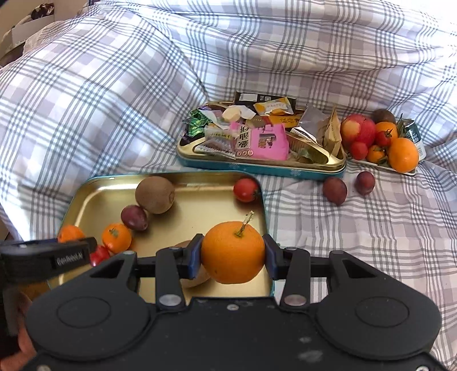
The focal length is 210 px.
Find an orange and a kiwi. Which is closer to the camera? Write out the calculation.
Orange: pixel (233, 252), depth ~ 10.8 cm
Kiwi: pixel (155, 195), depth ~ 27.5 cm
Comparison: 10.8 < 27.5
Closer: orange
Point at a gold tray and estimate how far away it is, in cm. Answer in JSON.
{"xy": [86, 197], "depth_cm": 30.7}
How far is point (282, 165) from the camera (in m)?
0.33
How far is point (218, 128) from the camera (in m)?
0.36
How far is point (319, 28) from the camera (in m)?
0.33
